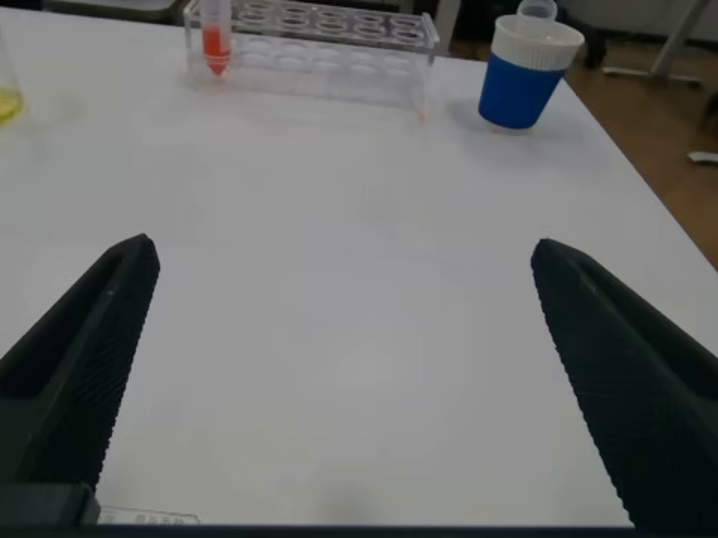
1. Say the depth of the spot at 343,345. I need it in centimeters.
27.9
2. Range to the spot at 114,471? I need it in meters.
0.207
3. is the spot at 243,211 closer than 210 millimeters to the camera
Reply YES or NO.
NO
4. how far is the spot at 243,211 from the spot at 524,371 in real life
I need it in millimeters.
217
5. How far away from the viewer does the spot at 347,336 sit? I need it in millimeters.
284
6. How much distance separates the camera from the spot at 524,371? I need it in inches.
11.3
